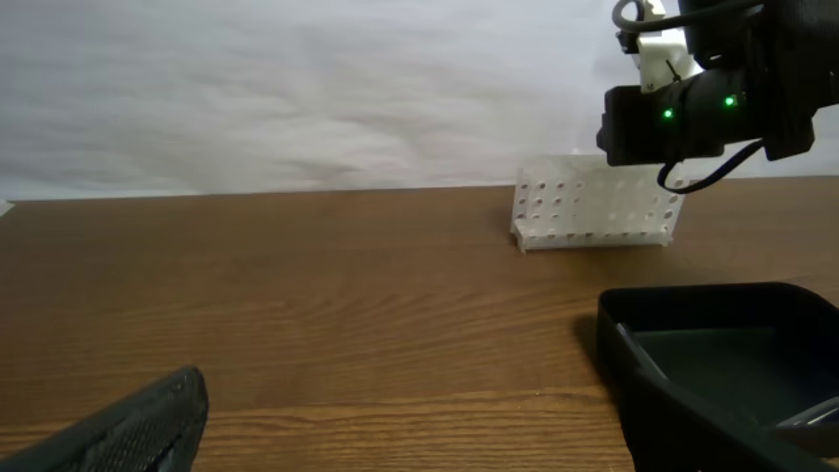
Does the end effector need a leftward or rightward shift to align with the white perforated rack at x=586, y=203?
right
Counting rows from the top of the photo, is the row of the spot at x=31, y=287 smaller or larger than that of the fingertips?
smaller
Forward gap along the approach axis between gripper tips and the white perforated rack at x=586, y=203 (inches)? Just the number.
14.4
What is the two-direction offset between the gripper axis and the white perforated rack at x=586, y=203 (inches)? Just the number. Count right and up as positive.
(7.2, -3.9)
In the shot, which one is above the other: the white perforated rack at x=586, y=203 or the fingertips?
the white perforated rack at x=586, y=203
